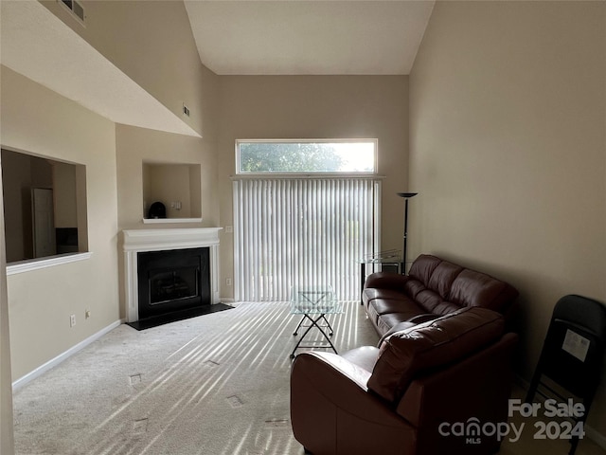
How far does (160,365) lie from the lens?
2934 mm

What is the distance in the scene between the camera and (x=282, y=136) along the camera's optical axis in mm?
5035

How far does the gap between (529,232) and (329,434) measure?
2105 millimetres

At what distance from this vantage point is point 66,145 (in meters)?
3.16

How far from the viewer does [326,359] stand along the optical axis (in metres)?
1.68

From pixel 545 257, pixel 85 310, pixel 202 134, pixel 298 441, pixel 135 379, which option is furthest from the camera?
pixel 202 134

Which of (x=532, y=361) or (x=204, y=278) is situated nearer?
(x=532, y=361)

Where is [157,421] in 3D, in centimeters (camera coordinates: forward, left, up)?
(211, 102, -135)

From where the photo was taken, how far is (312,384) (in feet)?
5.50

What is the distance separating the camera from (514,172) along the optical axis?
2.55 metres

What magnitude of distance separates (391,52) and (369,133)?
1.21 metres

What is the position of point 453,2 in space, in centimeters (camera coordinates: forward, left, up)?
(350, -174, 260)

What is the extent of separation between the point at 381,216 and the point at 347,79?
2.35 m

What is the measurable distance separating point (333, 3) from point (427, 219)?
10.5 feet

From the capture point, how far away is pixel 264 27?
14.1 feet

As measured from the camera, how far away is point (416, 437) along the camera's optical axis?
4.18 feet

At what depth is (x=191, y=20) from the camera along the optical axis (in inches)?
165

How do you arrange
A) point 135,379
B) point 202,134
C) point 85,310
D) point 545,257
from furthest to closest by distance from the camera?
point 202,134 → point 85,310 → point 135,379 → point 545,257

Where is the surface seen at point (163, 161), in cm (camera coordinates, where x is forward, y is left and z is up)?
(450, 208, 98)

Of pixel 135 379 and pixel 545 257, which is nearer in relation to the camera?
pixel 545 257

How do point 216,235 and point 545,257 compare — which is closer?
point 545,257

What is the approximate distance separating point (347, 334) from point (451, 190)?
215 cm

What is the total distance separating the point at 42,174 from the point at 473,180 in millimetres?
5189
